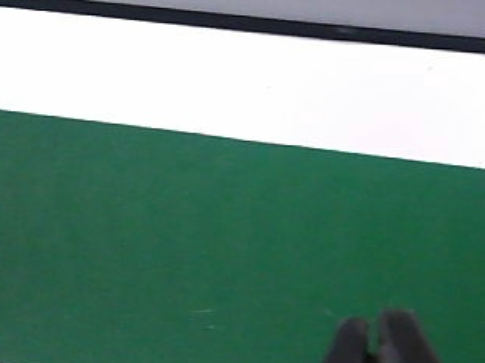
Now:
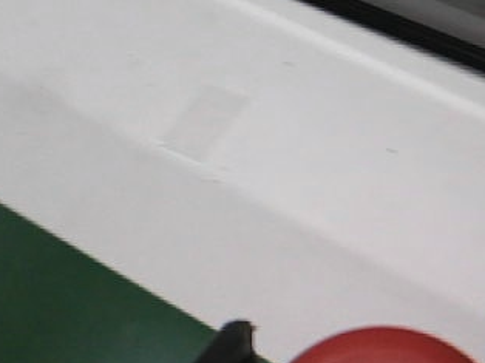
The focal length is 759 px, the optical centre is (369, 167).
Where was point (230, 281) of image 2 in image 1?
hidden
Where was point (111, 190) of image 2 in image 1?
hidden
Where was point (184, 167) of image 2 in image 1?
[105, 127]
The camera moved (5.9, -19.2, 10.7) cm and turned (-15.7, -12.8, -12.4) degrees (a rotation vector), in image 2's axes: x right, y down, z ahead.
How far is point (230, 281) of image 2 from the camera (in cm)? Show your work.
In image 1: hidden, so can't triangulate
Depth ≈ 36.1 cm
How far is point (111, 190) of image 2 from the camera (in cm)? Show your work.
In image 1: hidden, so can't triangulate
Depth ≈ 39.4 cm
